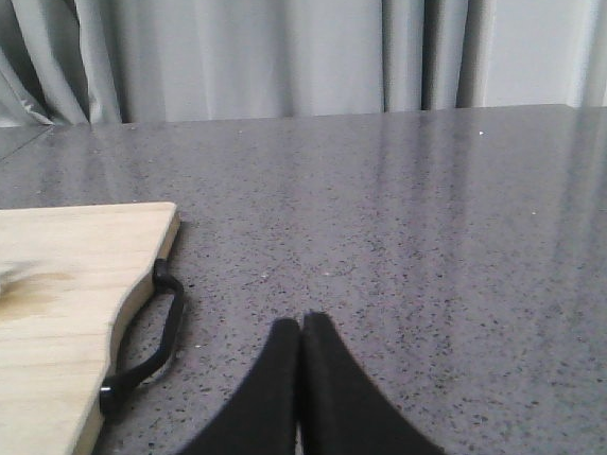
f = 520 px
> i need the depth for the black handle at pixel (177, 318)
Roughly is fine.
Somewhere near 0.27 m.
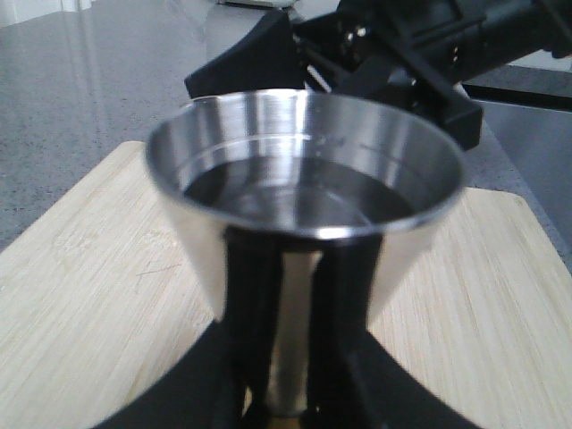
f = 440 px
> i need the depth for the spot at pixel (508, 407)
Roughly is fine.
Somewhere near 0.16 m.
